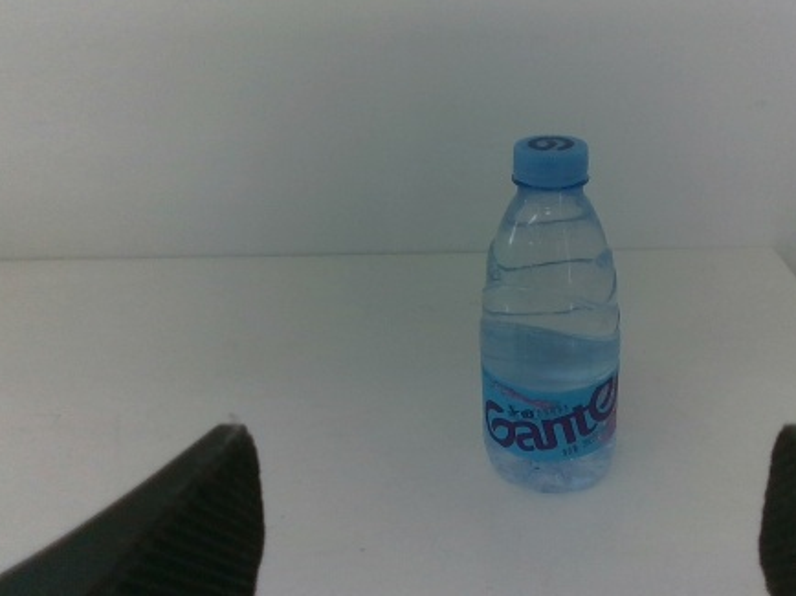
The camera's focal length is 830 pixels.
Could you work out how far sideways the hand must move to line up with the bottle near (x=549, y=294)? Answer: My estimate is 2.8 centimetres right.
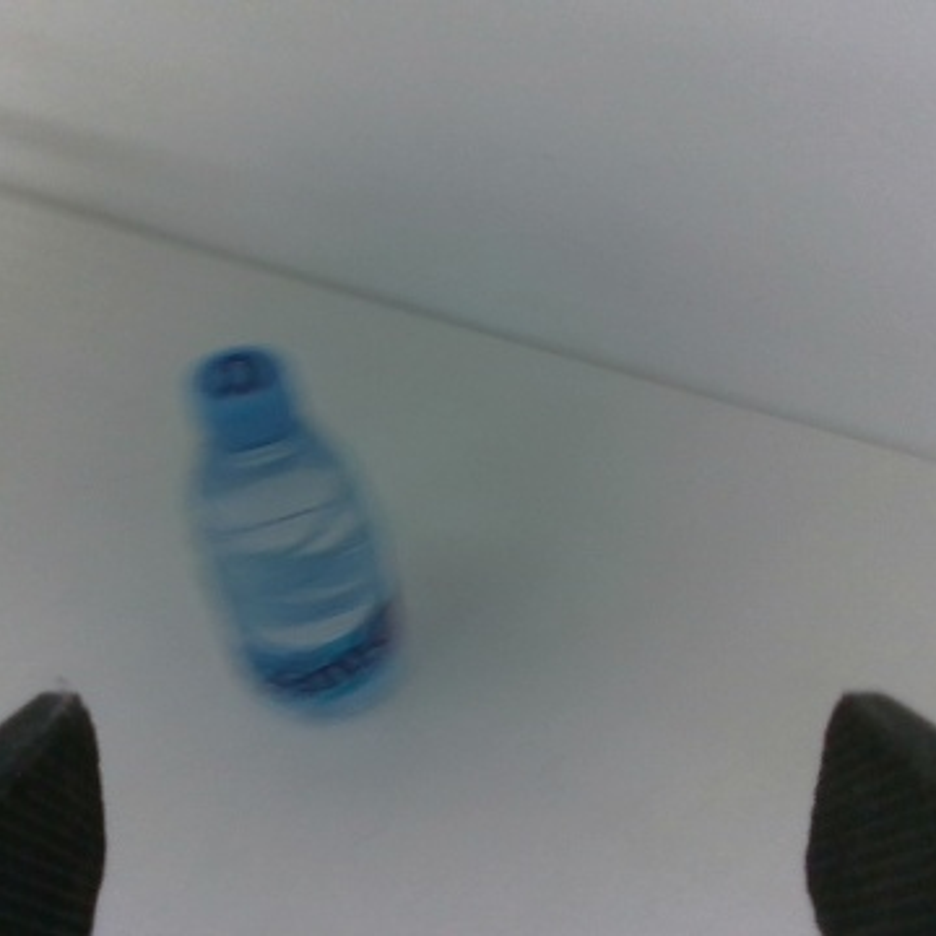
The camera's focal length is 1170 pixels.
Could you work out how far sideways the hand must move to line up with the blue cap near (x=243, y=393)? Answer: My estimate is 5.1 centimetres left.
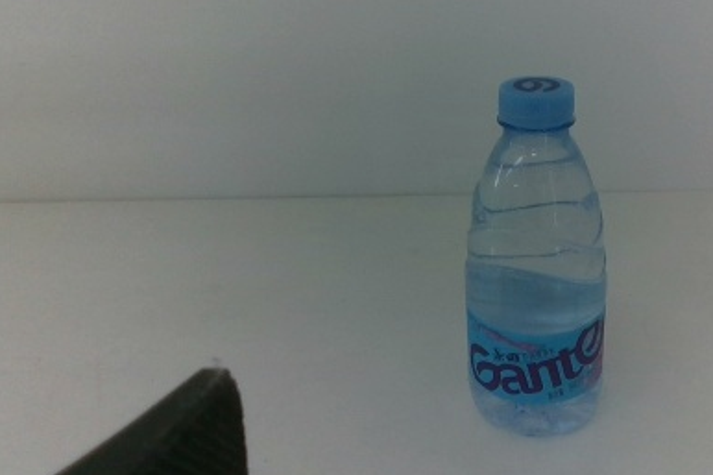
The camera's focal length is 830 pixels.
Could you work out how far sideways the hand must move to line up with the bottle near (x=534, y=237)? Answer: My estimate is 2.8 centimetres right.
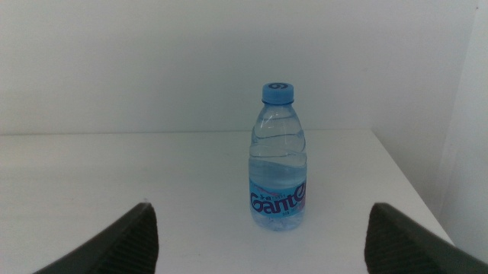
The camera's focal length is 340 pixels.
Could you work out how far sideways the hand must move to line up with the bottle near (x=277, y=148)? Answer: My estimate is 2.8 centimetres right.
